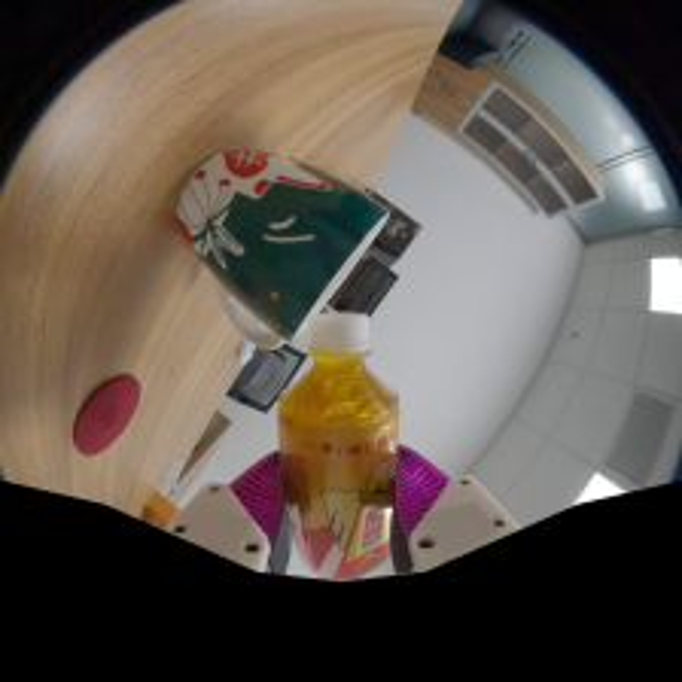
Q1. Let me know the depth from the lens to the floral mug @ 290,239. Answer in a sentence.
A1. From the viewpoint of this photo, the floral mug @ 290,239 is 4 in away.

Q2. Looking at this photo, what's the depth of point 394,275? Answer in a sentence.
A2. The range from the camera to point 394,275 is 20 in.

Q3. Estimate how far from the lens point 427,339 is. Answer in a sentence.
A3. The camera is separated from point 427,339 by 70 in.

